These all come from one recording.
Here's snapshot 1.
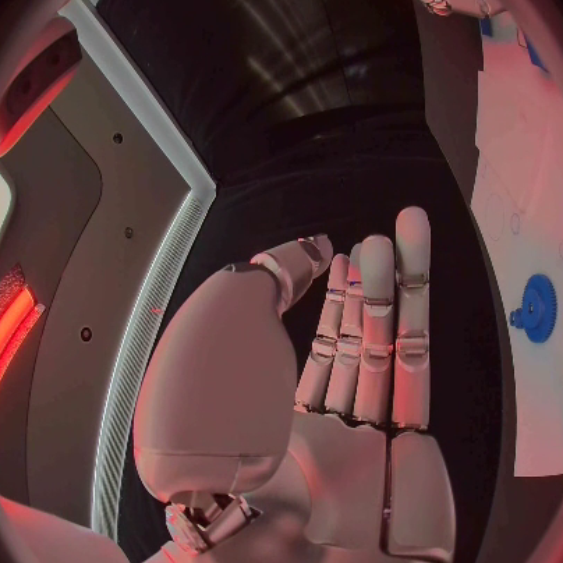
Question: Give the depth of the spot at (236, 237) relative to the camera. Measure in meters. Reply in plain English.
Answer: 1.38 m.

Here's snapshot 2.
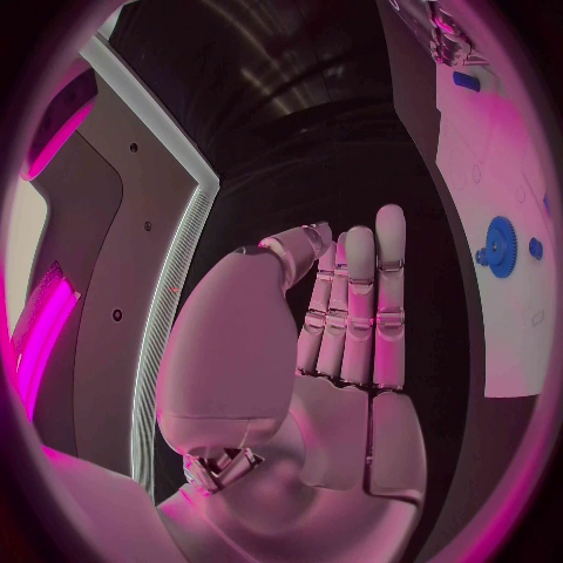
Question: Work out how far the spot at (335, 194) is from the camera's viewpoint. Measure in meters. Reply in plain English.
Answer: The depth is 0.92 m.

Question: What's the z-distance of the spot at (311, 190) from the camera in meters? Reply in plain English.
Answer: 1.03 m from the camera.

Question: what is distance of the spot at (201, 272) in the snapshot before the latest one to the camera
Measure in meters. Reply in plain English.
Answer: I'd say 1.42 m.

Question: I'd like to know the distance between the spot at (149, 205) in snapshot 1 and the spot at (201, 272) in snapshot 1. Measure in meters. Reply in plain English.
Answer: Around 0.69 m, point to point.

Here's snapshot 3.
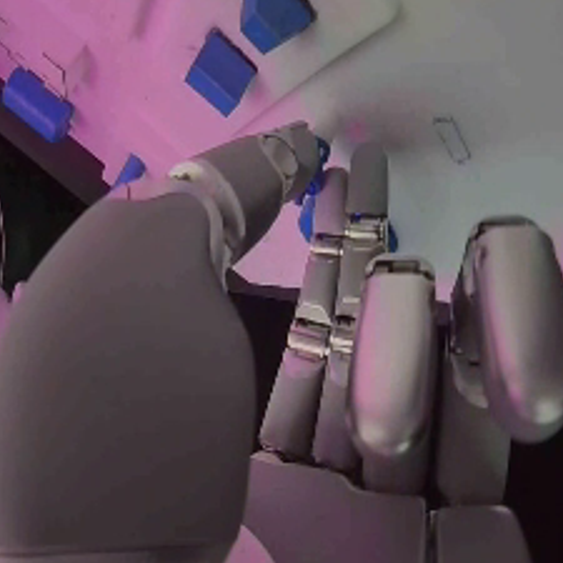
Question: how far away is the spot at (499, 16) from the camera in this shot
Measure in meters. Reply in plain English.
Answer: 0.07 m.

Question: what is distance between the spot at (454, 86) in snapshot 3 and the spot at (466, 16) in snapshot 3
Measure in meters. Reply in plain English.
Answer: Estimated: 0.02 m.

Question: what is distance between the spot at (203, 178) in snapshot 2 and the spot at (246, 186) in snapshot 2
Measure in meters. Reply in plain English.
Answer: The distance is about 0.61 m.

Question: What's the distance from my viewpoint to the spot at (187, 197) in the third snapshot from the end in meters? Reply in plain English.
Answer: Estimated at 1.66 m.

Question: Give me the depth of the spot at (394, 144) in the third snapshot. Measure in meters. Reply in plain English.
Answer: It's 0.13 m away.

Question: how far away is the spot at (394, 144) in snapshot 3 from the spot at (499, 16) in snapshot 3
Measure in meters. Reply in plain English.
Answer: I get 0.06 m.

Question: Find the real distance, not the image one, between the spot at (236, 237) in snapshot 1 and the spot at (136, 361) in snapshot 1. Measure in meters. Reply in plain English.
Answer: Somewhere around 1.12 m.

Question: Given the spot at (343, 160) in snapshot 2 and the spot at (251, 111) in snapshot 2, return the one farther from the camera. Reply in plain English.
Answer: The spot at (251, 111) in snapshot 2 lies farther out.

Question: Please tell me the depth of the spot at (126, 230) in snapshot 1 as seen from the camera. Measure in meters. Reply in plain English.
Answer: Maybe 1.20 m.

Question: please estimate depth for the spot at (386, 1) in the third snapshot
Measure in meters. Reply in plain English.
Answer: About 0.08 m from the camera.

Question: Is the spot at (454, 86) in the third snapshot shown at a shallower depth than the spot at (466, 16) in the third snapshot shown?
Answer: no

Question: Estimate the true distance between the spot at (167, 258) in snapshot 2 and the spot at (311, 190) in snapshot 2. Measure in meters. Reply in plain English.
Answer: Approximately 1.40 m.

